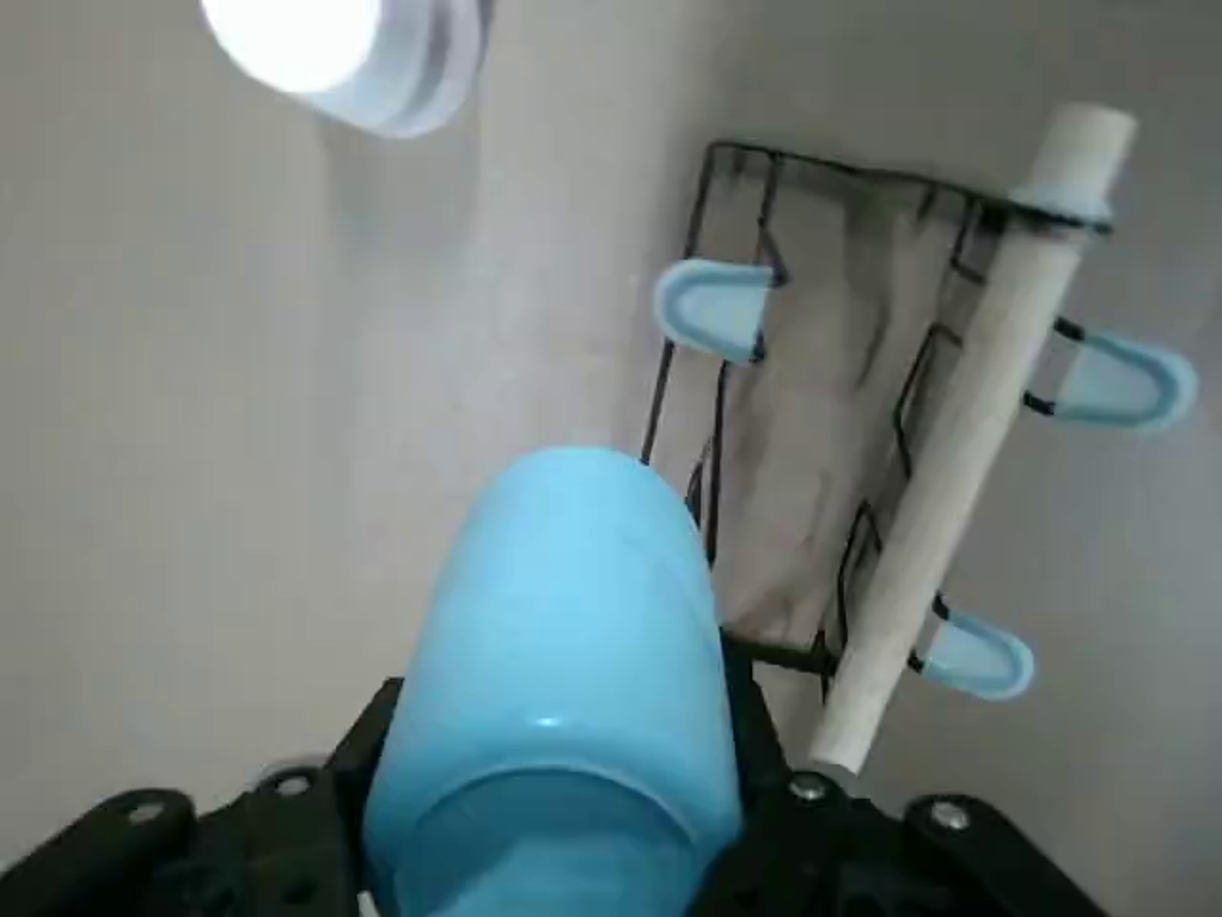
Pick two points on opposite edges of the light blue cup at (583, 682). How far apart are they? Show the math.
True size ~ 5.1 cm
Opposite edges: (405, 682), (722, 682)
Apparent size = 722 - 405 = 317 px
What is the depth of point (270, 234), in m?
0.324
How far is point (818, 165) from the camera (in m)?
0.293
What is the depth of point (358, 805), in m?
0.111
